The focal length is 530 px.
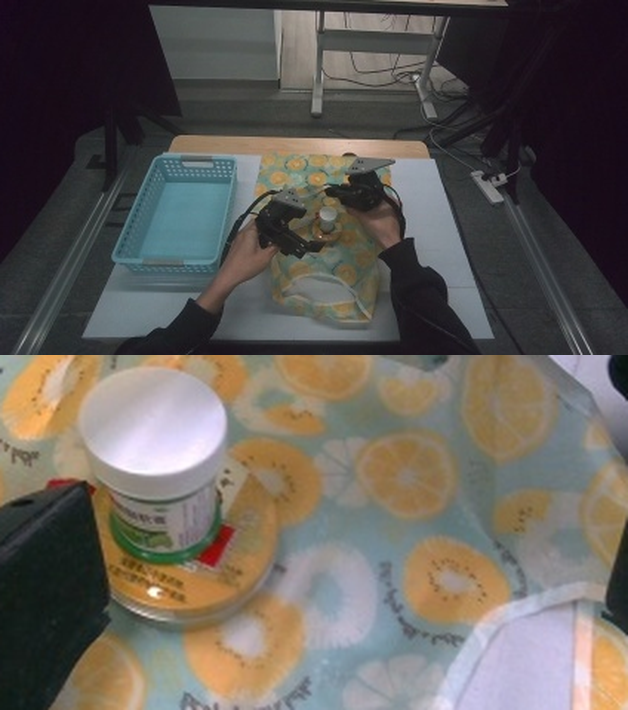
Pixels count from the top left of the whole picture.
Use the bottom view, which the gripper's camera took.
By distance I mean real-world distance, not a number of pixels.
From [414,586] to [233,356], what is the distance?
0.495 ft

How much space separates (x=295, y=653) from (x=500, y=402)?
0.433 feet

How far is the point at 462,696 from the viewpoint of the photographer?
20.1 centimetres

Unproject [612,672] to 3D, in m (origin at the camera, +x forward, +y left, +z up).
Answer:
(0.213, -0.124, -0.058)

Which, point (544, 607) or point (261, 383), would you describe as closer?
point (544, 607)

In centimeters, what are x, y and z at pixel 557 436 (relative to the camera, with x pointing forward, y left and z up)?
(20.7, -9.6, 3.8)

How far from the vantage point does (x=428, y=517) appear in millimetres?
242

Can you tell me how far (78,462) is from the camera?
0.219m

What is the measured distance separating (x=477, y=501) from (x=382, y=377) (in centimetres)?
8.3

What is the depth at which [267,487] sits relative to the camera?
9.39 inches

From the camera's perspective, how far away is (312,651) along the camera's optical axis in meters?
0.200

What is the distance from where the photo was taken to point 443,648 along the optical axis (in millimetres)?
202

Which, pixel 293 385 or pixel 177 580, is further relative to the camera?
pixel 293 385

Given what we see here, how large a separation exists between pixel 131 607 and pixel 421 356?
0.145 metres

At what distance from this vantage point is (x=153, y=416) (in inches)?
6.17

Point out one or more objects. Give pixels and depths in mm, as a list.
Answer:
- fruit-print bag [414, 482]: 251 mm
- white-capped bottle [155, 464]: 149 mm

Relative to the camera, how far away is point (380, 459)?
0.255m

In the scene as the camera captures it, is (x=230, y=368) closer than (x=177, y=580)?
No
